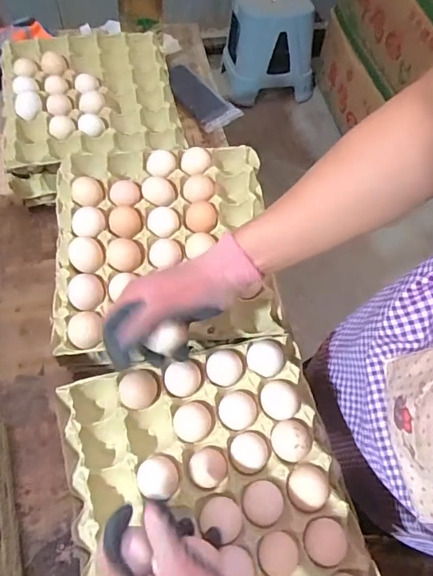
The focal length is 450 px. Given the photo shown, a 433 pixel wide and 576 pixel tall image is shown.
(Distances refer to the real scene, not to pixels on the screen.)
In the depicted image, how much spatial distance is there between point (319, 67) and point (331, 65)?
10.5cm

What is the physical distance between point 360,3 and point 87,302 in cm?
147.4

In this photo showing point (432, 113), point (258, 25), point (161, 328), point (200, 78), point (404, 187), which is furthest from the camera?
point (258, 25)

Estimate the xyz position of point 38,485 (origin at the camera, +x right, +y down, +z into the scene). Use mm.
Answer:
(-238, 266, 602)

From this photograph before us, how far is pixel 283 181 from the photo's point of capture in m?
1.799

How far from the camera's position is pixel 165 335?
0.407 metres

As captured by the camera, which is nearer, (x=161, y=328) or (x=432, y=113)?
(x=432, y=113)

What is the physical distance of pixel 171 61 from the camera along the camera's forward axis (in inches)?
40.67

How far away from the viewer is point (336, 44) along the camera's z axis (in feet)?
6.028

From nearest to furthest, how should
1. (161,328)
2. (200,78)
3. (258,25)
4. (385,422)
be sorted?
(161,328)
(385,422)
(200,78)
(258,25)

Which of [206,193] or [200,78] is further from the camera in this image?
[200,78]

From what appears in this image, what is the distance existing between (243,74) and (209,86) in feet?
3.095

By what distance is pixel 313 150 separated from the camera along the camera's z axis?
191.5 cm

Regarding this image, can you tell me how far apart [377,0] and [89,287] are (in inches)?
55.74

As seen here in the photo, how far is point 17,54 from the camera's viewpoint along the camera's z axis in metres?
0.799

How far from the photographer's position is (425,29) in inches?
50.97

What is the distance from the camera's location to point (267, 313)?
1.826ft

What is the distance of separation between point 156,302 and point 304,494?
25.7 cm

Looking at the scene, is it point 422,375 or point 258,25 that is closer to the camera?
point 422,375

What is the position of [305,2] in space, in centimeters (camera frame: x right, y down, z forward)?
(36.3, -116.6, 183.1)

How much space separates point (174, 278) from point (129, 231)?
0.221 m

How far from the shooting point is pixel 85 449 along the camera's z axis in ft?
1.559

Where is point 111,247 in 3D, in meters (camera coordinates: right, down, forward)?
(-0.134, -0.052, 0.571)
